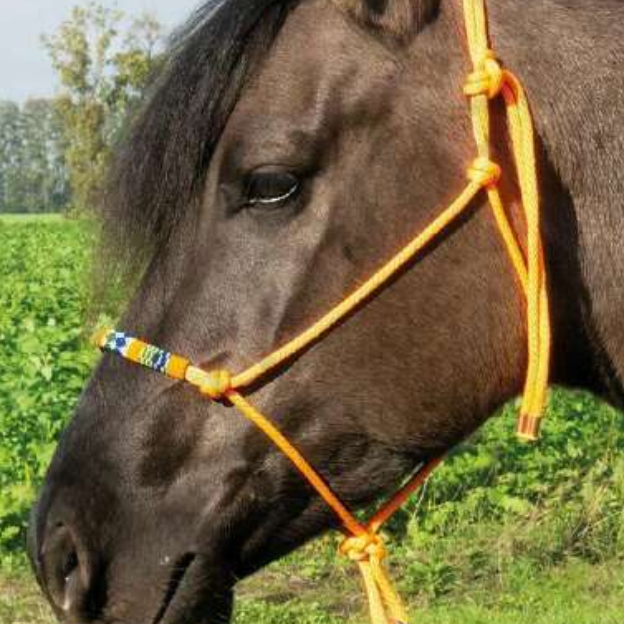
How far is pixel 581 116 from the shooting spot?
2453 mm

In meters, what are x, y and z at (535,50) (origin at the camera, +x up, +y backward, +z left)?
(0.46, -2.46, -0.39)

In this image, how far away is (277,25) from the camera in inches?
98.3

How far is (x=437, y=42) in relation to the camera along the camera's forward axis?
2.46 m

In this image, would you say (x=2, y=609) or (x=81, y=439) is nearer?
(x=81, y=439)

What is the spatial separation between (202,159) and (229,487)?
0.58 m

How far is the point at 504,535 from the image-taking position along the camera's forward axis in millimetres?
7997

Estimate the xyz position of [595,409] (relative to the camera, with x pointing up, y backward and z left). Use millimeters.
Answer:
(-649, -9318, -1881)

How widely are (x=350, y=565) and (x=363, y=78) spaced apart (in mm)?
5728

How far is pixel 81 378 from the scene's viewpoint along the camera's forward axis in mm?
10130

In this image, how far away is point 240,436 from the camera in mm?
2476

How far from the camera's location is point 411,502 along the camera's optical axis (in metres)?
8.32

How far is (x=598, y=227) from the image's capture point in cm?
245

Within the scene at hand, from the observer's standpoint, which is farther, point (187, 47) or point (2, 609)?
point (2, 609)

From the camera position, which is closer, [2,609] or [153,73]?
[153,73]

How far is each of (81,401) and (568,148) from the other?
0.99 m

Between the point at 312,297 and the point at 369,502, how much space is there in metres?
0.43

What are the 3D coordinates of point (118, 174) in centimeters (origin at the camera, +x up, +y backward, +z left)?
(25, -258, 36)

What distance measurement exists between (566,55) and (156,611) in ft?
4.02

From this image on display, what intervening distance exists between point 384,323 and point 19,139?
62435mm

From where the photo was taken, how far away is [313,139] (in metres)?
2.41
